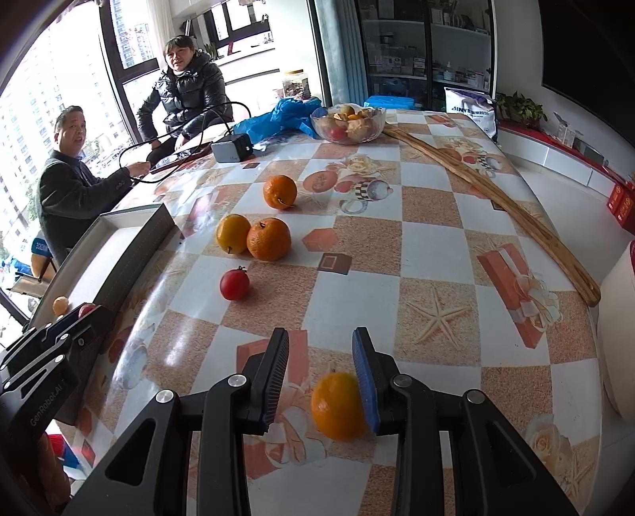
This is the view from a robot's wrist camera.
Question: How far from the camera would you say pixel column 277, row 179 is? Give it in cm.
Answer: Maybe 23.2 cm.

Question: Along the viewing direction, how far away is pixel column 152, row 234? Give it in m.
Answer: It's 0.242 m away.

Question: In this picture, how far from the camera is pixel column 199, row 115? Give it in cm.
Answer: 102.3 cm, roughly.

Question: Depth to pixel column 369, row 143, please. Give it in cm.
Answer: Depth: 34.4 cm.

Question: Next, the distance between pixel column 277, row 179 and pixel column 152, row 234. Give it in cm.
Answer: It's about 16.5 cm.

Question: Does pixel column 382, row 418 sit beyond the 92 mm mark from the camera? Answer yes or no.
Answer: no

